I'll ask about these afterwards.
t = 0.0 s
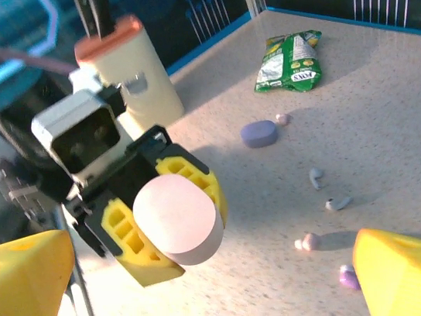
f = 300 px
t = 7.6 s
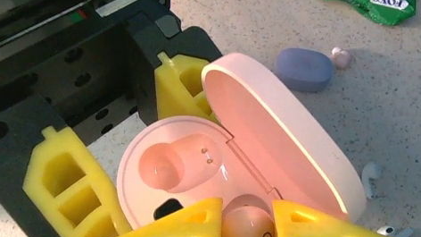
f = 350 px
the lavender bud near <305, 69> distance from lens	35.2 cm
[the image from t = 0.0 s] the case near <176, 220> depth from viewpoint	17.0 cm
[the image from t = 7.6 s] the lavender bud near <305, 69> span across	5.8 cm
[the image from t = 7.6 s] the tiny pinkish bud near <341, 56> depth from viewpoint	38.3 cm
